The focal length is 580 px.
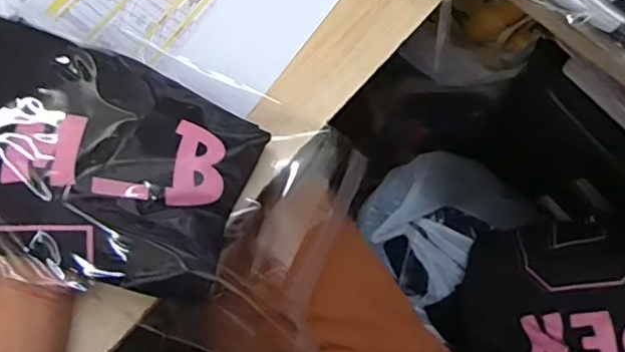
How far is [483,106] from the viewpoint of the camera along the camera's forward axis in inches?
40.74

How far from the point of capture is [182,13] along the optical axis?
52.0 cm

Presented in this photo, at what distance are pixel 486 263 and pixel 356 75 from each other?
47.3 centimetres

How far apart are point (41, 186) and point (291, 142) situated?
0.674 ft

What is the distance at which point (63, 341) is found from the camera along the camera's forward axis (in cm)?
43.5

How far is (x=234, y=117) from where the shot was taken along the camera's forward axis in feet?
1.623

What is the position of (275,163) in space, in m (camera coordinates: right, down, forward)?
(-0.033, -0.011, 0.501)

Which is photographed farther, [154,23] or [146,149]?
[154,23]

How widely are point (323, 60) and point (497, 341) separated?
1.586 feet

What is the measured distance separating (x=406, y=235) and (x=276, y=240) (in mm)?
472

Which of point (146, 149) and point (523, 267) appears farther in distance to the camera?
point (523, 267)

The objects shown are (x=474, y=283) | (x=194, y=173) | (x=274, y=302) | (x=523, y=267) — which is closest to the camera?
(x=194, y=173)

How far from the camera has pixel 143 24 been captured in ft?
1.676

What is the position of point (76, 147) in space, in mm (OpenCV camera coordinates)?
(-175, -21, 422)

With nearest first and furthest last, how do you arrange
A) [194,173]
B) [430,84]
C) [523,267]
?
[194,173] < [523,267] < [430,84]

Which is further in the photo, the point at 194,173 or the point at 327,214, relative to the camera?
the point at 327,214

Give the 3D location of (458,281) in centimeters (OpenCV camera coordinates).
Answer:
(22.2, 15.9, 92.5)

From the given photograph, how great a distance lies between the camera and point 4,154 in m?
0.412

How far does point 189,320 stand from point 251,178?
146 millimetres

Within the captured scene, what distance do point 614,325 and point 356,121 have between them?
0.539 meters

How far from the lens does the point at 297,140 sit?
50.9 cm

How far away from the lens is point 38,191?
40.3 centimetres

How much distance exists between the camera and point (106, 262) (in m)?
0.407
